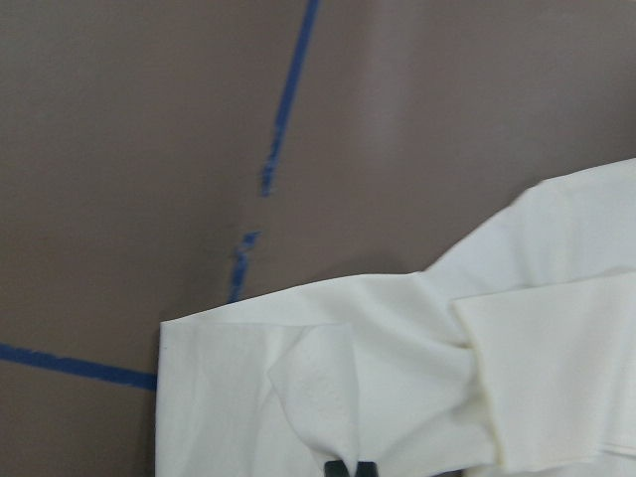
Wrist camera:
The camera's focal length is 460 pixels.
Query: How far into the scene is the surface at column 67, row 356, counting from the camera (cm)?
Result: 29.0 cm
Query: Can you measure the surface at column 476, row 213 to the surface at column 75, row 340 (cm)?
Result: 30.1 cm
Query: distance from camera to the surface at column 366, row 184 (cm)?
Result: 35.8 cm
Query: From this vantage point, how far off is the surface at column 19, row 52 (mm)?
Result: 333 mm
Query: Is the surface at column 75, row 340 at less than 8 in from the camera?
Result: no
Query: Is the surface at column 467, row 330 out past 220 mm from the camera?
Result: yes
